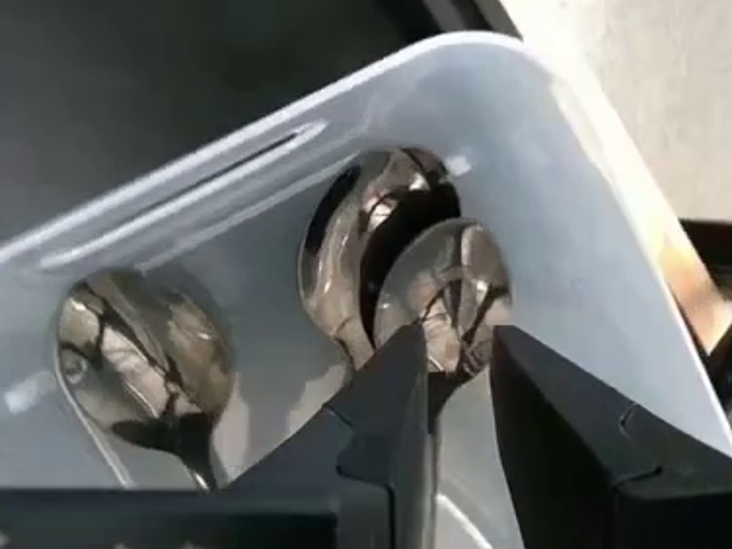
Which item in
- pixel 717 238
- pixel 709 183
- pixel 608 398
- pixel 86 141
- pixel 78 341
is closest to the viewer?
pixel 608 398

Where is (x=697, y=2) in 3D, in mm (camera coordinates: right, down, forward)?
(584, -478, 1052)

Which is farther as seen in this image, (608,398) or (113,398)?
(113,398)

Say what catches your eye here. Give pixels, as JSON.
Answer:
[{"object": "silver spoons", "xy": [398, 265]}]

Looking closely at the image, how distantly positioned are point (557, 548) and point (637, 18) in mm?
1158

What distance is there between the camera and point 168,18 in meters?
0.184

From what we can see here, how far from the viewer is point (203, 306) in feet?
0.618

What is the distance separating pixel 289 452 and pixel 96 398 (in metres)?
0.102

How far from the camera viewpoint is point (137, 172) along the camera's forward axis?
0.187 m

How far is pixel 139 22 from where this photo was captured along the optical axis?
183 millimetres

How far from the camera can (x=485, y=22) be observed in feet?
0.598

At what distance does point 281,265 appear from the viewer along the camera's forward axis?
0.191 meters

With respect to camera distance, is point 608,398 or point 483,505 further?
point 483,505

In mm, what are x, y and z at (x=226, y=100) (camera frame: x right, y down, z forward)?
(-41, -51, 188)

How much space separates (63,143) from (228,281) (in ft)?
0.197

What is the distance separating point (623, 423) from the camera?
0.070 meters

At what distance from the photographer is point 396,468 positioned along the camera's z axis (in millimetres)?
63

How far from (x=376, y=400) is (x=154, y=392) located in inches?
3.74
